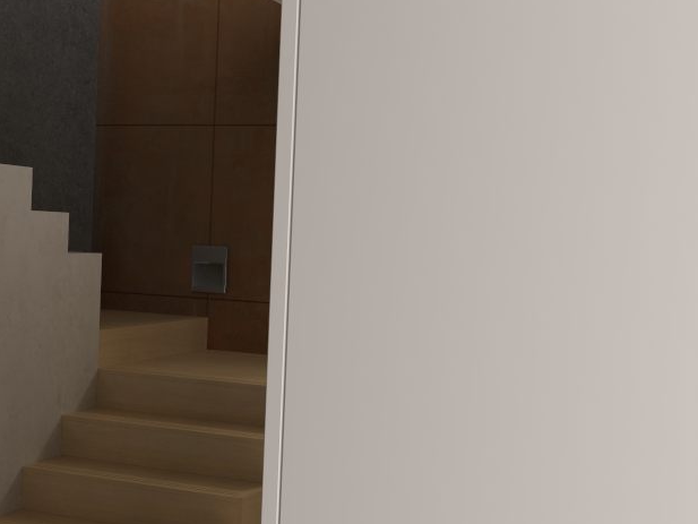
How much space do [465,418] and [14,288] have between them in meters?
3.55

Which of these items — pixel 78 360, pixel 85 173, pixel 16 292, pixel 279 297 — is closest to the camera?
pixel 279 297

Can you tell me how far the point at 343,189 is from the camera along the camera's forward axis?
1.01 meters

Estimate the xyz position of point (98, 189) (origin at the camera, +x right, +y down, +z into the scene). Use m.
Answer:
(-1.46, -0.42, 5.92)

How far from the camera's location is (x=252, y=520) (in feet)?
13.0

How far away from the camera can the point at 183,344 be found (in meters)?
5.43

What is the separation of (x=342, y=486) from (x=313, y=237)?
0.83ft

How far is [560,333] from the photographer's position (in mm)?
930

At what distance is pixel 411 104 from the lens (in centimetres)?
98

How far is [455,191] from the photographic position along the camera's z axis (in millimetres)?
968

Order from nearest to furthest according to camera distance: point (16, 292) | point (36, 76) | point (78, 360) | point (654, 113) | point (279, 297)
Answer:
point (654, 113) → point (279, 297) → point (16, 292) → point (78, 360) → point (36, 76)

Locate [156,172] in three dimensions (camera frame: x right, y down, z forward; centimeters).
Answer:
(-110, -51, 578)

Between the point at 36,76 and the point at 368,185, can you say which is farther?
the point at 36,76

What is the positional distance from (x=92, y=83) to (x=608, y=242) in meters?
5.36

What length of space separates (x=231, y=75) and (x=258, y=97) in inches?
8.5

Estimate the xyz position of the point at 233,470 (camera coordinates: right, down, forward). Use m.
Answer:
(-0.48, 0.86, 4.19)

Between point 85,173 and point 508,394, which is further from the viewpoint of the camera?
point 85,173

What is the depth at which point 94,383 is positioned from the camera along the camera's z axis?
15.5 feet

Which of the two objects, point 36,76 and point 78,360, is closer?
point 78,360

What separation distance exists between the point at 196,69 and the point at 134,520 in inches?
105

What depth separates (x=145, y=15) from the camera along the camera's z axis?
580 centimetres

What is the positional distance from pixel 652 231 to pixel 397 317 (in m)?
0.26

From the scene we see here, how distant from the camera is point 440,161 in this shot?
3.19 ft
